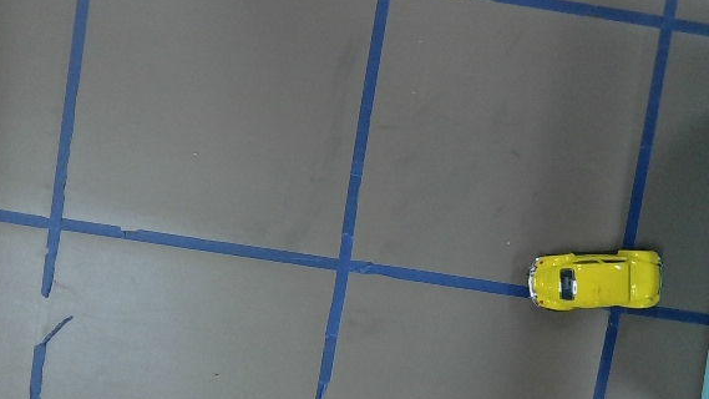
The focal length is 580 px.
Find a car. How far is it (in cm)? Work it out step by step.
Location: (568, 281)
Edges: (528, 282), (660, 277)
Size in the image = sqrt((660 - 528)^2 + (282 - 277)^2) = 132 px
Actual size ≈ 10.4 cm
Depth = focal length * actual size / size in the image = 580 * 10.4 / 132 = 45.7 cm
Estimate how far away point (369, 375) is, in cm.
50.4
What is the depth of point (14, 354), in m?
0.50
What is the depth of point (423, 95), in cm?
48.5
